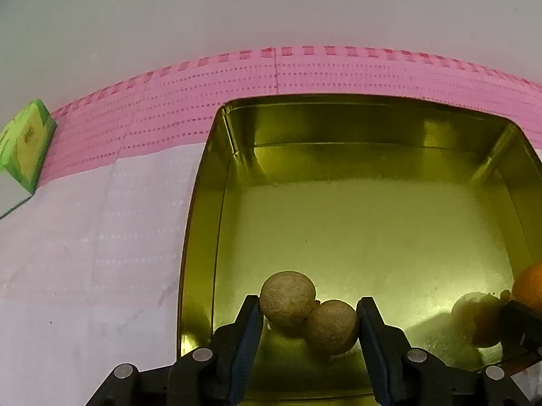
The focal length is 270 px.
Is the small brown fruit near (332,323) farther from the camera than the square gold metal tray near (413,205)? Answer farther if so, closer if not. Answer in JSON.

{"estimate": "closer"}

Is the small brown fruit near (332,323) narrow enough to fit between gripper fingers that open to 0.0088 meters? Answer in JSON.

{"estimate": false}

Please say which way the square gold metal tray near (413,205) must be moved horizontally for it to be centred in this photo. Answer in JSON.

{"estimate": "left"}

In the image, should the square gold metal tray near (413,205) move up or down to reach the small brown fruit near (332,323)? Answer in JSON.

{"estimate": "down"}

